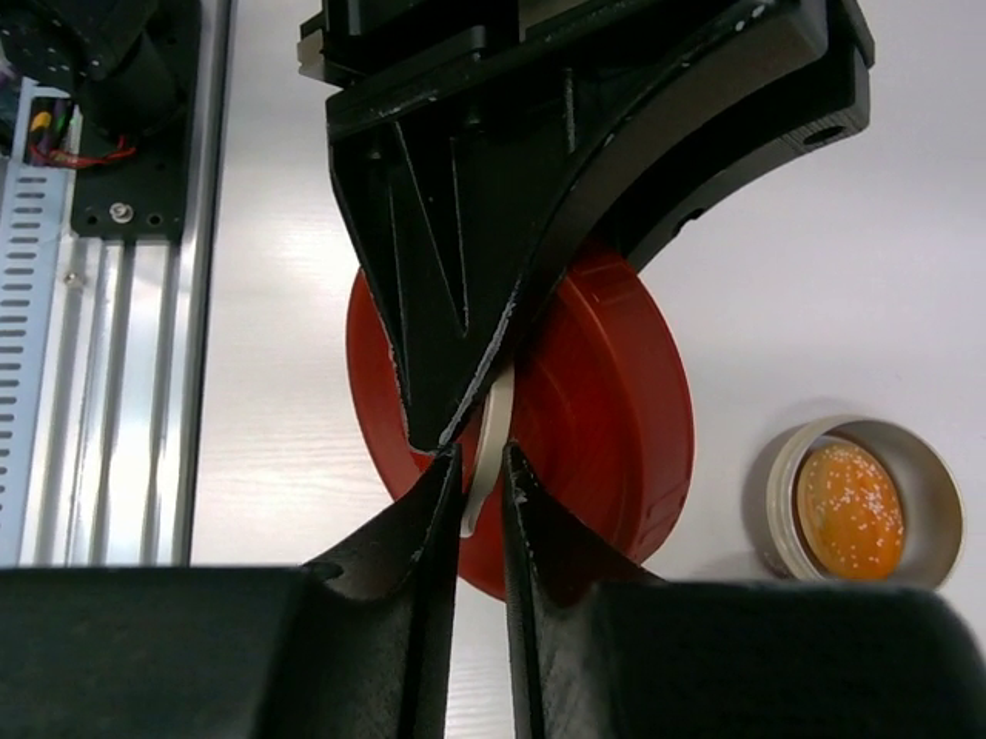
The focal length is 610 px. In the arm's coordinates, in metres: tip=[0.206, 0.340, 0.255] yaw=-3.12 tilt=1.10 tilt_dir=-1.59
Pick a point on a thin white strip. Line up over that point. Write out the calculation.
Thin white strip: pixel (490, 439)
Spot straight below the gripper: (477, 456)
Offset right in the image ≈ 0.002 m
Offset up in the image ≈ 0.003 m
Image right, in the arm's axes = (cos(yaw), sin(yaw)) = (cos(-3.12), sin(-3.12)) = (-1.000, -0.022)
Image up, in the arm's axes = (-sin(yaw), cos(yaw)) = (0.022, -1.000)
Move = offset right × image right + offset up × image up = 0.002 × (-1.000, -0.022) + 0.003 × (0.022, -1.000) = (-0.002, -0.003) m
Target = tip + move = (0.206, 0.340) + (-0.002, -0.003) = (0.204, 0.337) m
Distance to move = √((-0.002)² + (-0.003)²) = 0.004 m
Lined up to begin with (within 0.02 m)? 0.004 < 0.02, so yes
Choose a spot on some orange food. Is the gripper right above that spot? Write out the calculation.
Orange food: pixel (851, 510)
Spot straight below the gripper: (477, 456)
Offset right in the image ≈ 0.234 m
Offset up in the image ≈ -0.010 m
Image right, in the arm's axes = (cos(yaw), sin(yaw)) = (cos(-3.12), sin(-3.12)) = (-1.000, -0.022)
Image up, in the arm's axes = (-sin(yaw), cos(yaw)) = (0.022, -1.000)
Move = offset right × image right + offset up × image up = 0.234 × (-1.000, -0.022) + (-0.010) × (0.022, -1.000) = (-0.234, 0.005) m
Target = tip + move = (0.206, 0.340) + (-0.234, 0.005) = (-0.028, 0.345) m
Distance to move = √((-0.234)² + 0.005²) = 0.234 m
Lined up (within 0.02 m)? 0.234 ≥ 0.02, so no
